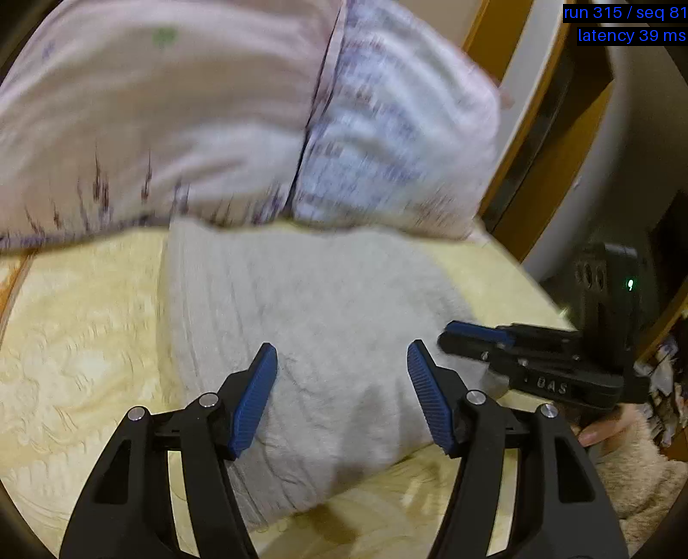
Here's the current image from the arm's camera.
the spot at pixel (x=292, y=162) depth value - 29.5 cm
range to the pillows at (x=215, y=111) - 20.1 cm
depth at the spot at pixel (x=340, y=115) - 28.2 cm
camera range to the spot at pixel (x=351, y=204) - 32.6 cm
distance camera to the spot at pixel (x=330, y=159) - 29.9 cm
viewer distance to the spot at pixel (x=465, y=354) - 18.3 cm
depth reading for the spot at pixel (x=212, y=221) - 25.9 cm
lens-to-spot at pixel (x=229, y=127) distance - 22.1 cm
